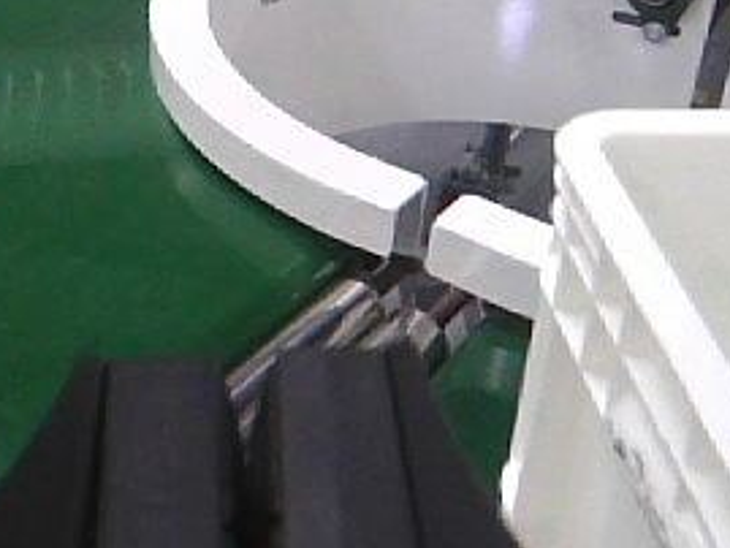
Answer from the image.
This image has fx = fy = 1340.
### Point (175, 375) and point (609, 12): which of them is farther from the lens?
point (609, 12)

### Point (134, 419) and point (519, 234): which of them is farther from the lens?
point (519, 234)

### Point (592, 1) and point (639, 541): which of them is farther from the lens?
point (592, 1)

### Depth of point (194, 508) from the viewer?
10 centimetres

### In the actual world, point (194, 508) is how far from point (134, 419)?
1 centimetre

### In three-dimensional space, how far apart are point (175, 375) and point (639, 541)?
31 centimetres

